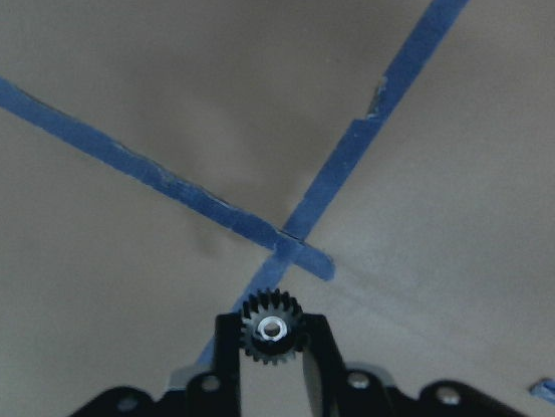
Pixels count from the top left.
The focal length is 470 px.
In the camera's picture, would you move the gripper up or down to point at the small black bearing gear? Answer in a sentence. Judging by the wrist camera, the tool tip reaches alignment with the small black bearing gear by moving up.
